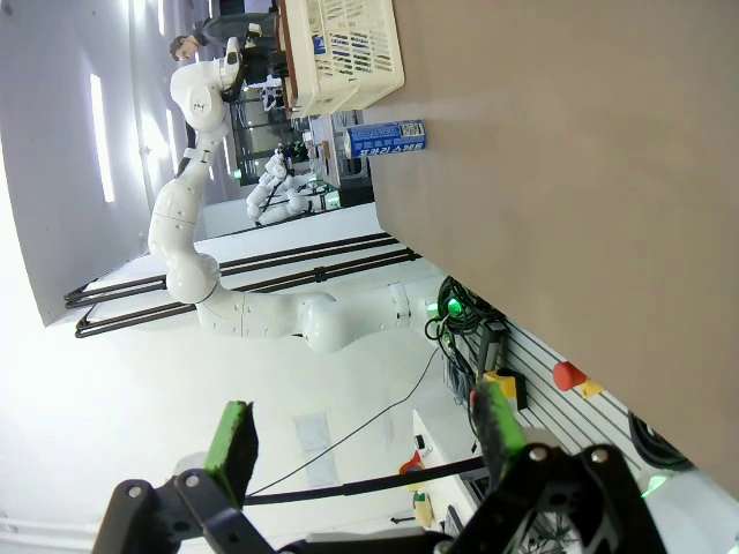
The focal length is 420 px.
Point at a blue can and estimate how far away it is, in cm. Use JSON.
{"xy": [394, 137], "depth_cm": 66.2}
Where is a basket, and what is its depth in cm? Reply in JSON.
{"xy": [348, 62], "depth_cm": 67.5}
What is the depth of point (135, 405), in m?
1.896
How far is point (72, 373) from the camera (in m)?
1.788
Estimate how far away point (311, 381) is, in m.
2.119
